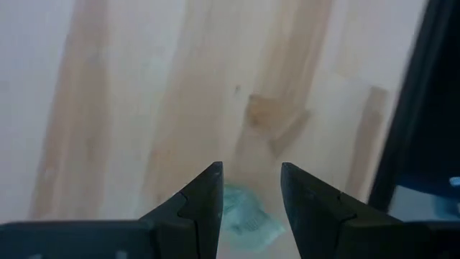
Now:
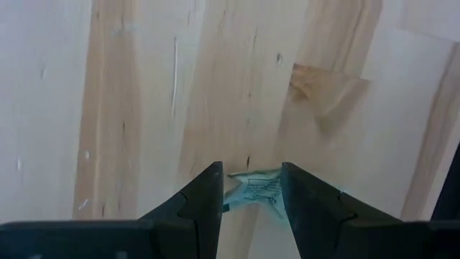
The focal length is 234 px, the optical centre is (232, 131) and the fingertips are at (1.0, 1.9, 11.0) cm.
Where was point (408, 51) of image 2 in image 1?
[339, 90]
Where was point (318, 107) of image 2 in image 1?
[270, 131]
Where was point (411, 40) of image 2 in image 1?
[340, 82]
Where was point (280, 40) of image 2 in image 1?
[239, 73]
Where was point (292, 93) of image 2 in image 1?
[248, 119]
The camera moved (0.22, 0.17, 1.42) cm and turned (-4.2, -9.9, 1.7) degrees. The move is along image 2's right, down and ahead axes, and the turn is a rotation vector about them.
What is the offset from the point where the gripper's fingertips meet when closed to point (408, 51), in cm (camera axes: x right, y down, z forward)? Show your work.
Match in image 1: (339, 90)
Lens distortion: small
Corrected for the turn = (339, 90) rotated by (4.2, 9.9, -1.7) degrees = (393, 63)
Disparity in x = 393 - 408 = -15 px
Pixels from centre = 393 - 232 = 161 px
Depth = (focal length × move right - pixels from centre × move ahead) / disparity = (234 × 0.22 - 161 × 1.42) / (-15) = (51.48 - 228.62) / (-15) = -177.14 / (-15) = 11.8 cm
Right of the camera ≈ 9.0 cm
Down from the camera ≈ -4.1 cm
Offset = (right, down, depth) - fingertips = (9.0, -4.1, 11.8) - (1.0, 1.9, 11.0) = (8.0, -6.0, 0.8) cm
Between the fingers? no
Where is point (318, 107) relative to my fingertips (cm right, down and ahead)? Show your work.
Match in image 1: (270, 131)
Lens distortion: small
Corrected for the turn = (270, 131) rotated by (4.2, 9.9, -1.7) degrees = (313, 112)
Disparity in x = 313 - 318 = -5 px, too small to triangulate
Depth ≈ 11.5 cm
Right of the camera = (x - centre x) × depth / focal length = (318 - 232) × 11.5 / 234 = 4.2 cm
Down from the camera = (y - centre y) × depth / focal length = (107 - 131) × 11.5 / 234 = -1.2 cm
Offset = (right, down, depth) - fingertips = (4.2, -1.2, 11.5) - (1.0, 1.9, 11.0) = (3.2, -3.1, 0.5) cm
Between the fingers? no
